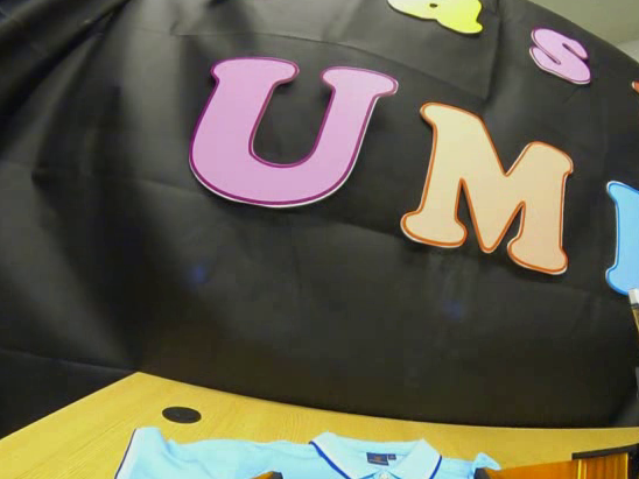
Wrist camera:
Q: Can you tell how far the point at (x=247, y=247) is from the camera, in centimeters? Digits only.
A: 57.3
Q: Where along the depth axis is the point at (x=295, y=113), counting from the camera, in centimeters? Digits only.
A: 59.9
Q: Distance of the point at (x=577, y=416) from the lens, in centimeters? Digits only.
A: 49.6
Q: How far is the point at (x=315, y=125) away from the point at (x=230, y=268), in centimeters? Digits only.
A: 29.1
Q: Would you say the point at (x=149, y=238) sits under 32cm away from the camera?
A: No
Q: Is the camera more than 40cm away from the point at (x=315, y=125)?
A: Yes
